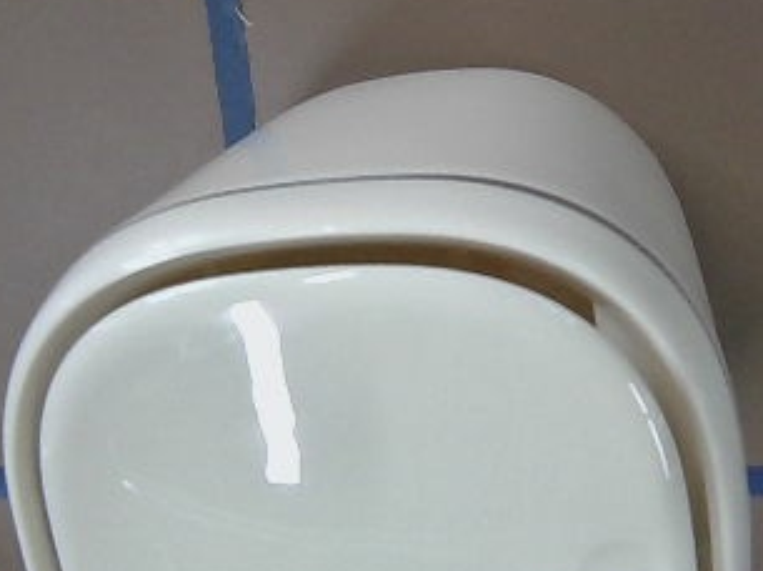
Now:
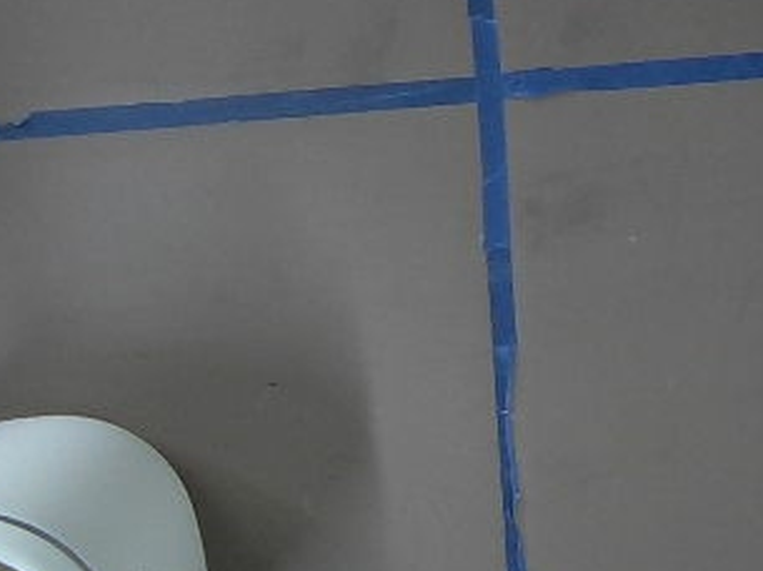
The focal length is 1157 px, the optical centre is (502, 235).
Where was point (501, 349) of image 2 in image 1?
out of view
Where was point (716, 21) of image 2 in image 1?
out of view
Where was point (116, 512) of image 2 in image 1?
[646, 204]
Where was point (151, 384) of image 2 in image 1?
[617, 31]
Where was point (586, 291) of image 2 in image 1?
out of view
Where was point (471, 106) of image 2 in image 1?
out of view
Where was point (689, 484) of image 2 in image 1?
out of view
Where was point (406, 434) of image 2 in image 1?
out of view
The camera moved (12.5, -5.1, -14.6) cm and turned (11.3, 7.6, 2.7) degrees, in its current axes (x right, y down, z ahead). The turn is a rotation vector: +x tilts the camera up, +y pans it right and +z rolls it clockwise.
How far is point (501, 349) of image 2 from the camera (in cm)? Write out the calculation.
In image 1: out of view, so can't triangulate
Depth ≈ 45.3 cm
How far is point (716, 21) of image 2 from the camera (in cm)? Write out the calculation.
In image 1: out of view, so can't triangulate
Depth ≈ 43.7 cm
